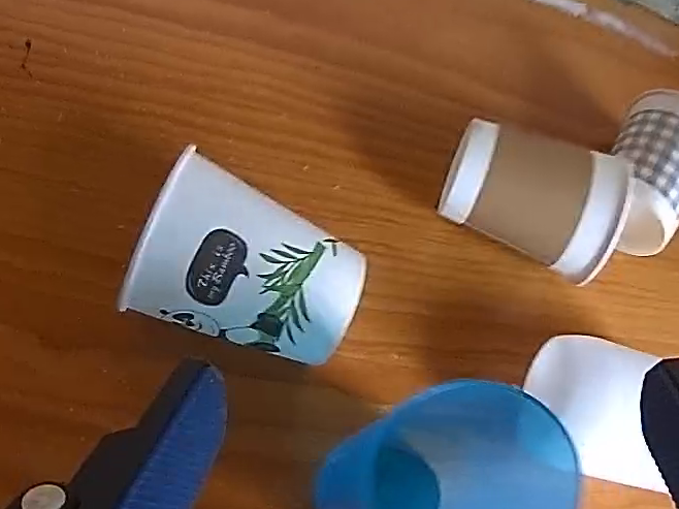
Taking min over x of the image's centre point and the blue plastic cup near <462, 485>, which would be picked, the object or the centre? The centre
If this picture were projected onto a screen, which side would the brown paper cup near <530, 192> be on for the audience in front: right or left? Right
